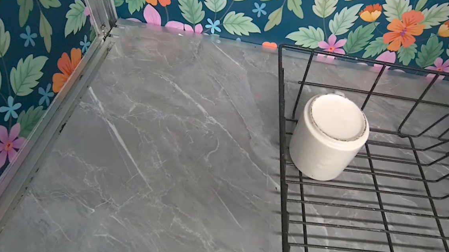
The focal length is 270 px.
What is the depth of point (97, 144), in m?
0.372
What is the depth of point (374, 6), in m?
0.499
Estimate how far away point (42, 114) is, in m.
0.429
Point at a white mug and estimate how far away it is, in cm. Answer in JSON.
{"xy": [329, 137], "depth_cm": 30.8}
